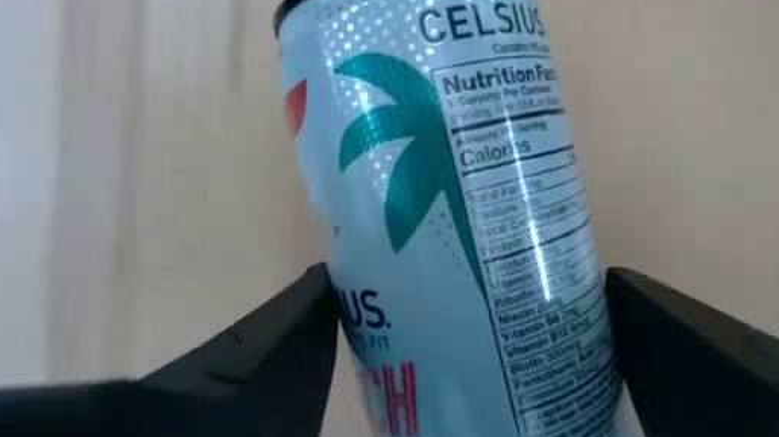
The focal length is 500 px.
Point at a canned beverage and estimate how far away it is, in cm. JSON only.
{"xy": [425, 114], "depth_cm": 7.8}
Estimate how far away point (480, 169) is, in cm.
7.9
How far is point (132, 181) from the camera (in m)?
0.14
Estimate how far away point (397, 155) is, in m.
0.08
